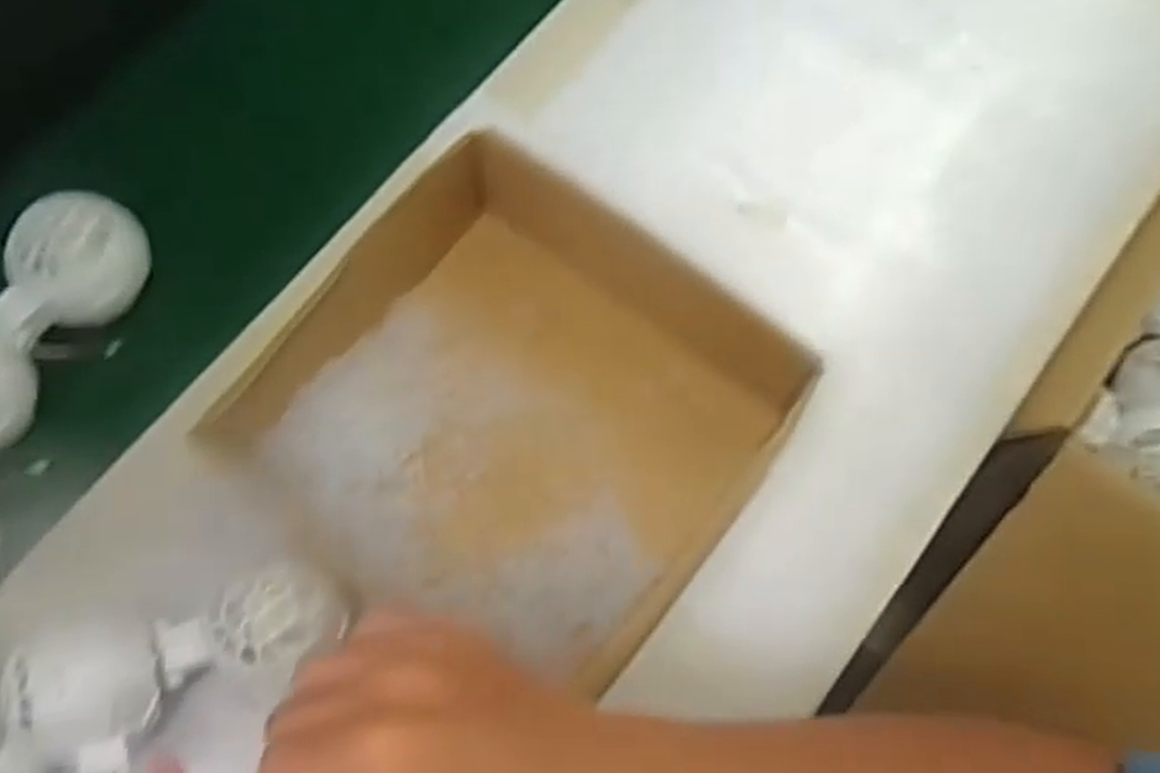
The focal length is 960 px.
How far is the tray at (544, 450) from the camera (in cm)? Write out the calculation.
Edges: (325, 279), (703, 562)
Physical size ≈ 22.6 cm
Apparent size = √((703 − 325)² + (562 − 279)²) = 472 px
Distance = focal length × physical size ÷ apparent size = 960 × 22.6 ÷ 472 = 46.0 cm
